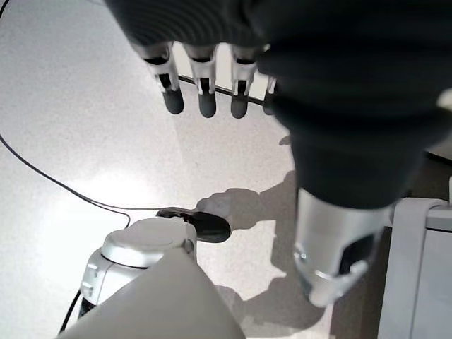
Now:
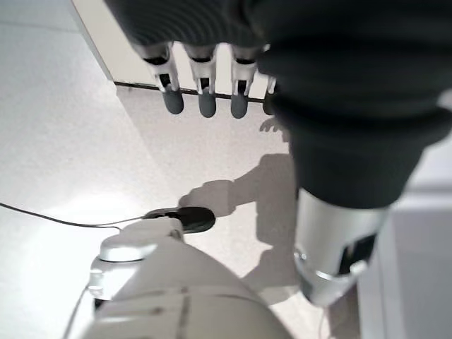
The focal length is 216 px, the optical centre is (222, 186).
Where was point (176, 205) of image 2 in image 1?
[194, 208]
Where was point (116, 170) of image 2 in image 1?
[144, 158]
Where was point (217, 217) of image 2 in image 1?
[233, 231]
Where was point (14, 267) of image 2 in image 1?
[28, 230]
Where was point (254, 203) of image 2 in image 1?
[273, 223]
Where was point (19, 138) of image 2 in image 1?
[63, 108]
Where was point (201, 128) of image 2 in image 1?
[238, 134]
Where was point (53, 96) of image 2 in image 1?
[103, 74]
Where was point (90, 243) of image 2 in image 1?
[102, 224]
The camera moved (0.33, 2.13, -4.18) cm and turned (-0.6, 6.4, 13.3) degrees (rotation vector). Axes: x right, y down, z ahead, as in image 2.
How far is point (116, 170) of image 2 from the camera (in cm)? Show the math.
In image 1: (144, 158)
Lens distortion: small
Corrected for the turn = (144, 158) rotated by (0.6, -6.4, -13.3) degrees = (111, 177)
Parallax in y = 177 - 170 = 7 px, too small to triangulate
Estimated depth ~ 63.6 cm
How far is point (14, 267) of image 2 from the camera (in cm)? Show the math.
In image 1: (28, 230)
Lens distortion: too large to triangulate
Estimated depth ~ 54.8 cm
